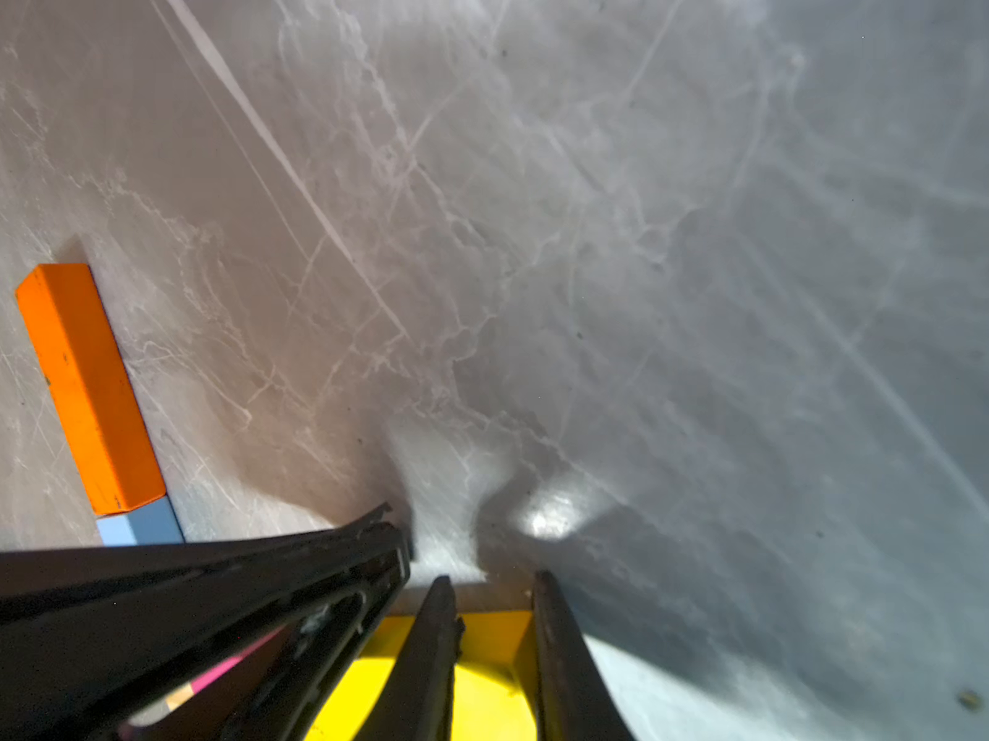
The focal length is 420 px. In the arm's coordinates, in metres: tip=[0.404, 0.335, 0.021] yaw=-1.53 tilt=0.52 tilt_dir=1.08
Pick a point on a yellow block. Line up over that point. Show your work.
Yellow block: pixel (494, 681)
Where the gripper would land: (509, 581)
Gap right in the picture ≈ 0.004 m
Gap up in the picture ≈ -0.012 m
Picture right, in the arm's axes = (cos(yaw), sin(yaw)) = (cos(-1.53), sin(-1.53)) = (0.041, -0.999)
Picture up, in the arm's axes = (-sin(yaw), cos(yaw)) = (0.999, 0.041)
Move = gap right × picture right + gap up × picture up = 0.004 × (0.041, -0.999) + (-0.012) × (0.999, 0.041) = (-0.012, -0.004) m
New position = tip + move = (0.404, 0.335) + (-0.012, -0.004) = (0.392, 0.331) m
Distance to move = √((-0.012)² + (-0.004)²) = 0.013 m
Already lined up (within 0.02 m)? 0.013 < 0.02, so yes
